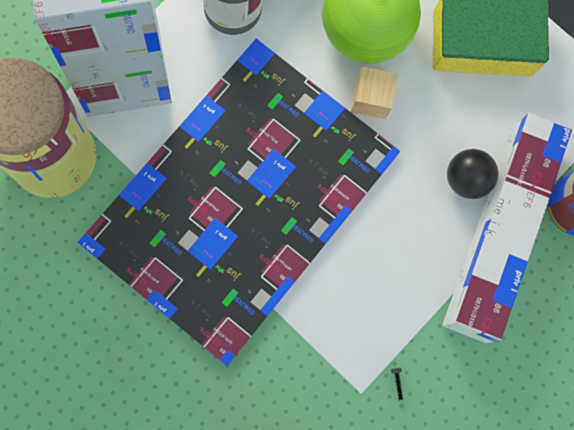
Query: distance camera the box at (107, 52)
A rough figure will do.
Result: 0.60 m
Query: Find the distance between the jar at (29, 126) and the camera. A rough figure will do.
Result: 0.58 m
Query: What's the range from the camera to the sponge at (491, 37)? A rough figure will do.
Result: 0.73 m
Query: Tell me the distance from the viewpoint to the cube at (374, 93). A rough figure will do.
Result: 0.72 m
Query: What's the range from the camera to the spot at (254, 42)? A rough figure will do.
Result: 0.74 m
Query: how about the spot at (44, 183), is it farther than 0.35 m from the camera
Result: yes
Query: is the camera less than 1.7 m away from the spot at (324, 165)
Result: yes
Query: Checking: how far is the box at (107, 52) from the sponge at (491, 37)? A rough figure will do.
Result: 0.33 m
